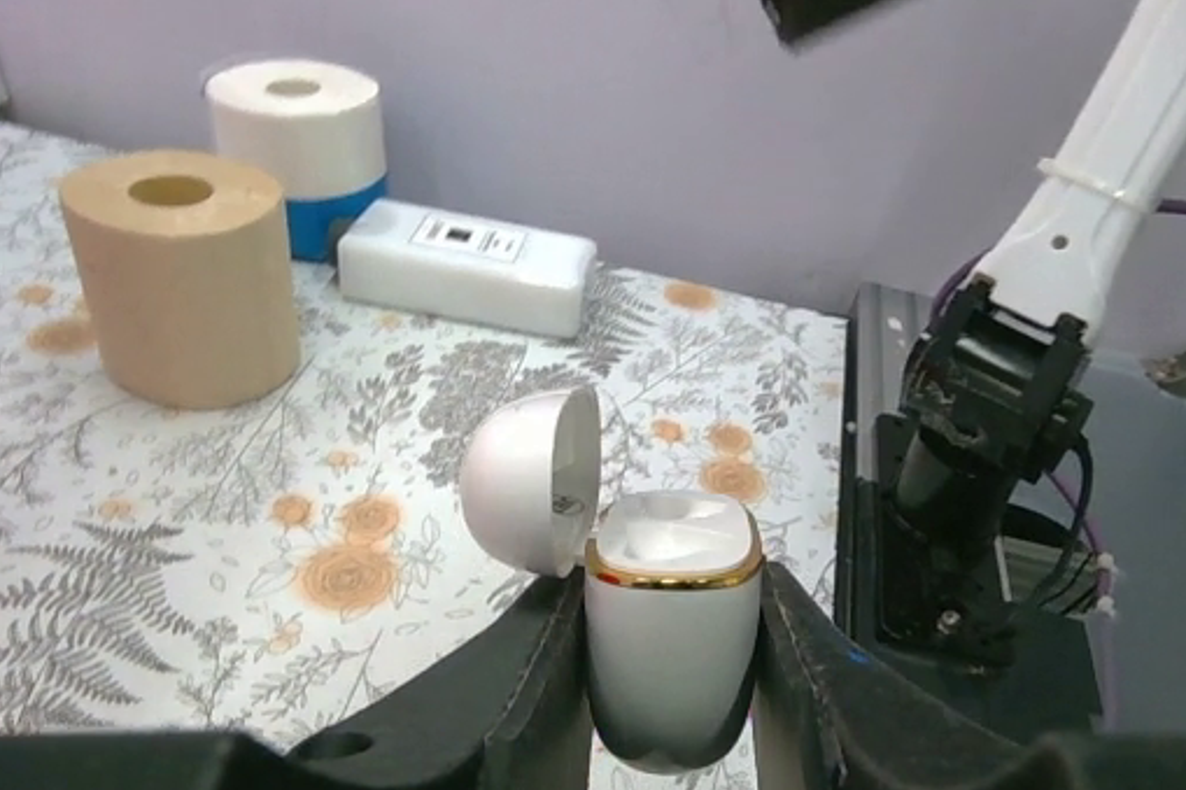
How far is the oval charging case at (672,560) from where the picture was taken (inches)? Roughly 4.4 inches.
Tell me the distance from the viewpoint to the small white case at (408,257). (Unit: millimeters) Roughly 599 millimeters.
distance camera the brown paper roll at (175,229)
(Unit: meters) Roughly 0.448 meters.
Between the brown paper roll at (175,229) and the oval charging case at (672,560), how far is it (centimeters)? Roughly 43.8 centimeters.
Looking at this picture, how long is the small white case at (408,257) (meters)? Roughly 0.164 meters.
